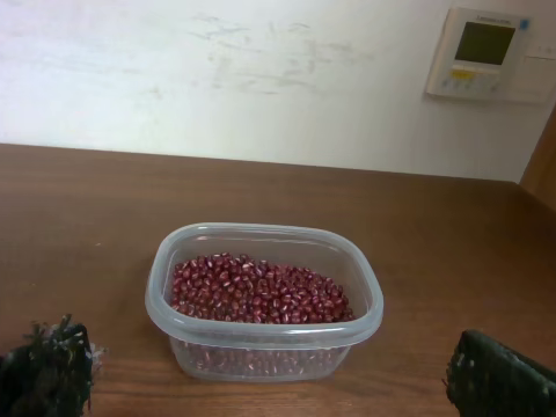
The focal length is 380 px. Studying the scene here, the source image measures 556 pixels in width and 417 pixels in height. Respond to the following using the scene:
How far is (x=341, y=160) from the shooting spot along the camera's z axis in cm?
63.8

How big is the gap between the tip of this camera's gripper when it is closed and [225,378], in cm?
19.3

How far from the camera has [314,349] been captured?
0.23 metres

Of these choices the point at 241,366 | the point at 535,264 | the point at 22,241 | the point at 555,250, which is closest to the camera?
the point at 241,366

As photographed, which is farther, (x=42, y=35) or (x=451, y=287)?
(x=42, y=35)

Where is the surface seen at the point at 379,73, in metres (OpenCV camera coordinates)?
(0.155, -0.206, 0.573)

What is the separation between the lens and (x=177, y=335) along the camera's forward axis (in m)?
0.22

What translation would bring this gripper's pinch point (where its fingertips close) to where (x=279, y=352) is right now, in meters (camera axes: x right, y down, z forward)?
(0.002, 0.059, 0.150)

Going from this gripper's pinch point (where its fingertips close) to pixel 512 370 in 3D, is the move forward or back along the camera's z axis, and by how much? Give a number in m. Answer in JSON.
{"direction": "back", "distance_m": 0.022}

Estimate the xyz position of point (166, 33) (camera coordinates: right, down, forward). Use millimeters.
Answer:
(-155, -243, 518)

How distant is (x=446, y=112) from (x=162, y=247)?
0.53 metres

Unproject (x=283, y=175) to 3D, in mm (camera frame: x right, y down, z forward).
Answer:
(8, -52, 593)

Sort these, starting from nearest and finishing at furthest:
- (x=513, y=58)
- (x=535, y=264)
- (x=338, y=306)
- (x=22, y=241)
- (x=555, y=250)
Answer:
(x=338, y=306) < (x=22, y=241) < (x=535, y=264) < (x=555, y=250) < (x=513, y=58)

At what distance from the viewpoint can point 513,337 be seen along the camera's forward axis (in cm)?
34.7

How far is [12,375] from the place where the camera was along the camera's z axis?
2.67 inches

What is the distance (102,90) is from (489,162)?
653 millimetres

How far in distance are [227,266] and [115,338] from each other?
10.2cm

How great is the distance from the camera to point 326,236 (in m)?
0.32

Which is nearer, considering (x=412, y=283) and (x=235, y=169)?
(x=412, y=283)

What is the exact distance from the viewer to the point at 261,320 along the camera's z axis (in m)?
0.26

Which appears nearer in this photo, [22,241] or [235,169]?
[22,241]

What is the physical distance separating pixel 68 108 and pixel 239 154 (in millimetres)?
262

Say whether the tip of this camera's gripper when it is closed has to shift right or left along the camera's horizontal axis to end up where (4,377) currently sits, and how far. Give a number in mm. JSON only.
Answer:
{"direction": "left", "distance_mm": 48}

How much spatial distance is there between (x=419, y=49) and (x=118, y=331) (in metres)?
0.55

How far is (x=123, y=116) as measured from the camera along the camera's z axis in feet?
1.86

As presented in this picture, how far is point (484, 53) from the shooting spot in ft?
1.87

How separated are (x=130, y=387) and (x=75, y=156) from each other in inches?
16.22
